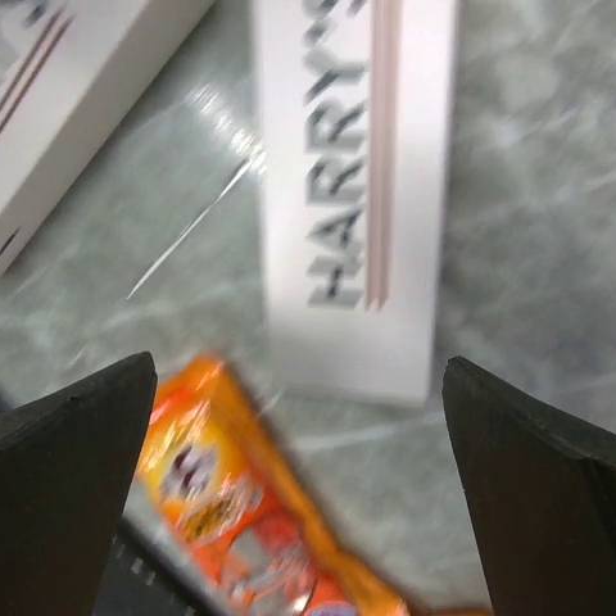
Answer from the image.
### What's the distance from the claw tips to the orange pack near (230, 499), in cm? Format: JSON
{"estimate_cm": 9.7}

